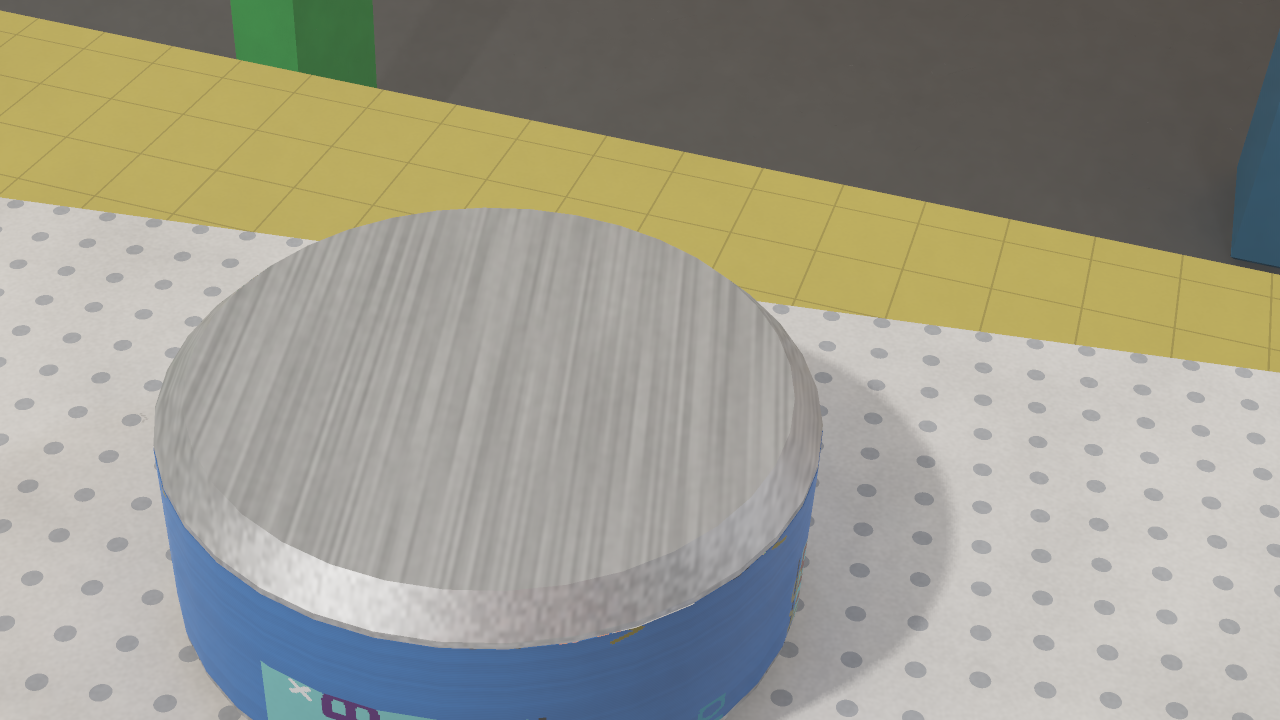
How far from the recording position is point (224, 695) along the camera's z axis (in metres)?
0.214

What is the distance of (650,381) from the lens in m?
0.218

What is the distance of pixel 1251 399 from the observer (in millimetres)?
279

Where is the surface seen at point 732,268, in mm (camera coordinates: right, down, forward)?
(16, -16, 303)

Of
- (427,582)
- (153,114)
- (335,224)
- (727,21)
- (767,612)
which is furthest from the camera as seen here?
(727,21)

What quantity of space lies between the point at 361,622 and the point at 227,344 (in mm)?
50

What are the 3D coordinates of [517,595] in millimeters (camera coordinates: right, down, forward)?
(-13, 26, 188)

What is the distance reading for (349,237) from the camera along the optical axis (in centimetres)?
24.0

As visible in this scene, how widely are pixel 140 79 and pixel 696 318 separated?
16.7 centimetres

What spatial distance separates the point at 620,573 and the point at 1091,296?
0.466ft

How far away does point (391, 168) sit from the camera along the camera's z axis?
1.063 feet

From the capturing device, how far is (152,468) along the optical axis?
25.2cm

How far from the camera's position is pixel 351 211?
312mm

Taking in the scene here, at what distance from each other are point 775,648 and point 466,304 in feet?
0.200

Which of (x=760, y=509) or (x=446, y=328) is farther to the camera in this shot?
(x=446, y=328)

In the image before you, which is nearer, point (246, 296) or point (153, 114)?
point (246, 296)

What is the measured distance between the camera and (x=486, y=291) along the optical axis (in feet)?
0.761

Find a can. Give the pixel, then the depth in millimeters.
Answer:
(488, 477), 203 millimeters
